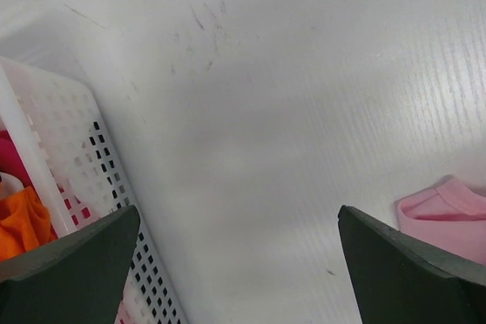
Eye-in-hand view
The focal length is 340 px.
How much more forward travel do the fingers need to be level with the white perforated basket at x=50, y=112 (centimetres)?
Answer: about 7.9 cm
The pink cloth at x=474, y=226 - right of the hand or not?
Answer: yes
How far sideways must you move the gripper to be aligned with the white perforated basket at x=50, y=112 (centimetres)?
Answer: left: 11.5 cm
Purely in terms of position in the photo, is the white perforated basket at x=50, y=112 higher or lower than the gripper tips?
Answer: higher
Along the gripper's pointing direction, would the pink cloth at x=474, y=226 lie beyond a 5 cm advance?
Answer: no
